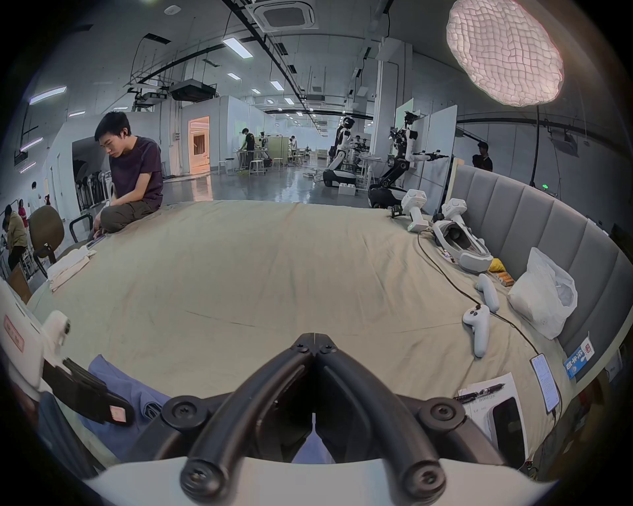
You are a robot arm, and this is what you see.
Is it the surface at <374, 339> or the surface at <358, 254> that's closer to the camera? -> surface at <374, 339>
Which of the two, the surface at <231, 157> or the surface at <444, 351>, is further from the camera? -> surface at <231, 157>
How far away from the viewer does the surface at <425, 190> sit, in m? Roughly is fine. Number only. -> 2.72
Which one is deeper in the image, the surface at <434, 162> or the surface at <267, 331>? -> surface at <434, 162>
what's the real distance the surface at <267, 331> to the surface at <425, 190>
In m, please. Roughly is fine. Number only. -> 3.31
